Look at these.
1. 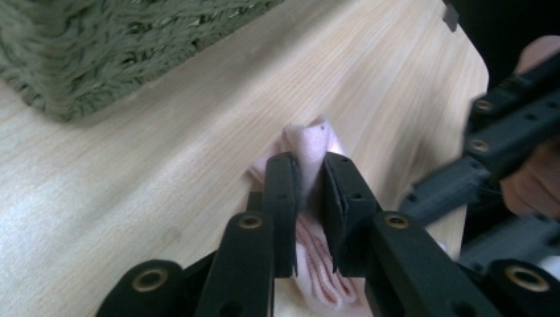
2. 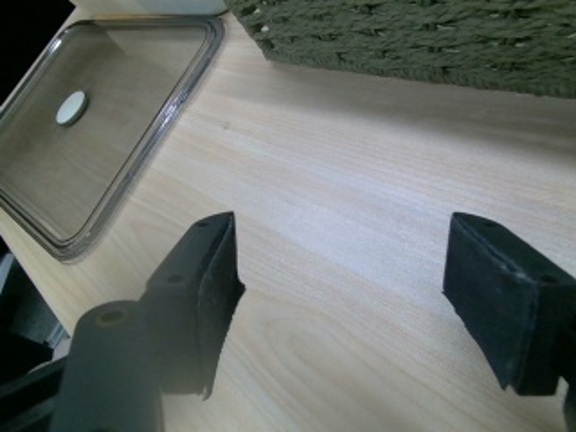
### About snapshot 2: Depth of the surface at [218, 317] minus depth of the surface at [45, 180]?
-9.4 in

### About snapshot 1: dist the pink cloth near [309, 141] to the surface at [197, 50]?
2.5 in

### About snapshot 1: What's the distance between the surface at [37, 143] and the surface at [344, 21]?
7.4 in

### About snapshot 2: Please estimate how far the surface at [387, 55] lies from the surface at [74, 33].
16.9 in

